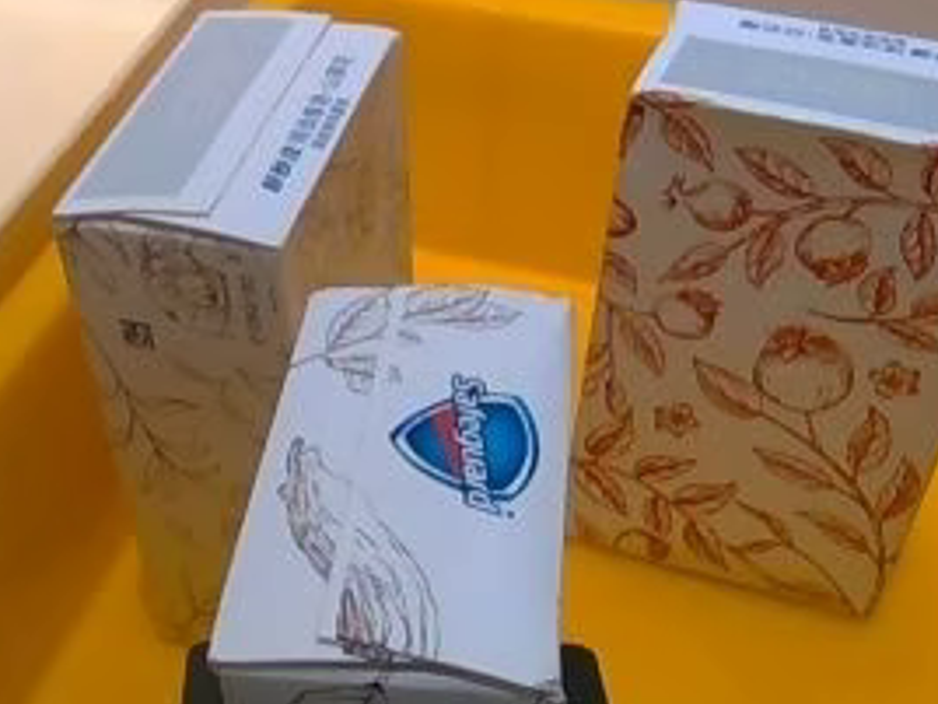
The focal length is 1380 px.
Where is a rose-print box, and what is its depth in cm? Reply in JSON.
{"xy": [831, 187], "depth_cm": 20.8}
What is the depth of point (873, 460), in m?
0.236
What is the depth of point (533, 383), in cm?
15.9
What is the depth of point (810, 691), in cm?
25.1
